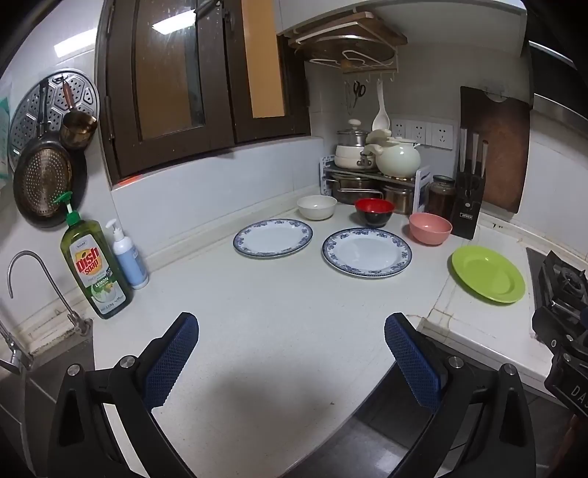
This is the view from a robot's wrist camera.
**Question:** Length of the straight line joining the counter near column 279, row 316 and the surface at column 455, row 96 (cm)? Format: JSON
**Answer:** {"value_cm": 85.7}

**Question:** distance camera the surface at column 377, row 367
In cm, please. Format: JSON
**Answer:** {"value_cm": 27.1}

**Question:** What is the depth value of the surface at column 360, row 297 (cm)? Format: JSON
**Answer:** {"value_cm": 39.7}

